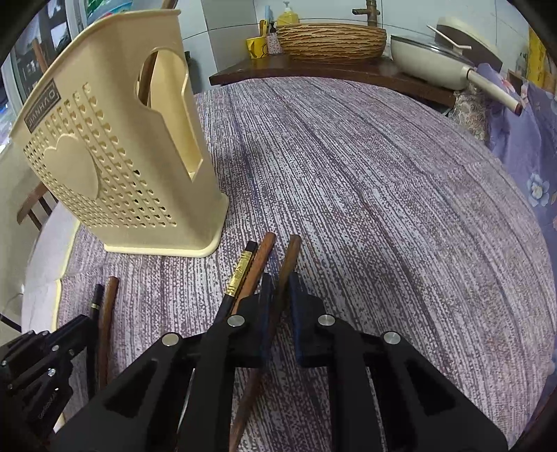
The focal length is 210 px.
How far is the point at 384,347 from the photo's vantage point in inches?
2.31

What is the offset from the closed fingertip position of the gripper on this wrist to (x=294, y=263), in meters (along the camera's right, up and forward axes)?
(0.009, 0.012, 0.007)

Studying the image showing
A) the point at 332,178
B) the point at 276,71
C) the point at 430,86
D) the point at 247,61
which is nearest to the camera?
the point at 332,178

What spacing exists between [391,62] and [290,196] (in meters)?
0.82

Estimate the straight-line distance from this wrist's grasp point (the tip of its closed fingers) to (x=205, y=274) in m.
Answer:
0.05

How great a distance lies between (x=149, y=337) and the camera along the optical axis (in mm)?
112

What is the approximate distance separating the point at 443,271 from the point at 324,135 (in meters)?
0.19

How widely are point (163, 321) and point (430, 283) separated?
183mm

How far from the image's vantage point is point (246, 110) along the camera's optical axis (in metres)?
0.30

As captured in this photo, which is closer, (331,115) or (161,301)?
(161,301)

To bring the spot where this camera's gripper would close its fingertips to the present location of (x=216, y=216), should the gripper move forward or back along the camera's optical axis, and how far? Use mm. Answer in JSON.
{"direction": "forward", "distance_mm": 27}

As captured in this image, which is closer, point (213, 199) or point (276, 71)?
point (213, 199)

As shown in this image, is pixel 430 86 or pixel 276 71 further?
pixel 276 71

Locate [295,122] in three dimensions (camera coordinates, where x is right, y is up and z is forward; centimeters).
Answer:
(2.1, 13.3, 25.6)

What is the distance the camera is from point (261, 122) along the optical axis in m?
0.26

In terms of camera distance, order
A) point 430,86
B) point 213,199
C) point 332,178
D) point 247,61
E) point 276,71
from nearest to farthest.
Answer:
point 213,199 < point 332,178 < point 430,86 < point 276,71 < point 247,61

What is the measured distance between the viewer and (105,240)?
152 millimetres

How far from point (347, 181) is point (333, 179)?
1.3cm

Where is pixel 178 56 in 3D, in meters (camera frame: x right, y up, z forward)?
(-0.054, 0.090, 0.078)

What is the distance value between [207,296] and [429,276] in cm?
15.1

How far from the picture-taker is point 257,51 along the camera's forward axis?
69.4cm

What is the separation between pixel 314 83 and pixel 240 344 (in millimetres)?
453

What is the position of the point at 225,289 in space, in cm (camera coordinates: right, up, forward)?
(-3.4, -4.2, 13.2)

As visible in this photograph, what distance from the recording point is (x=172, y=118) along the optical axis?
9.6 centimetres

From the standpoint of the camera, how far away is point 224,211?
168mm

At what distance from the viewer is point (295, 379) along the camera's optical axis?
0.09 metres

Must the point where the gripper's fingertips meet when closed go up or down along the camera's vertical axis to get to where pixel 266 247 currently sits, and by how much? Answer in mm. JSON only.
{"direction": "up", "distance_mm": 21}
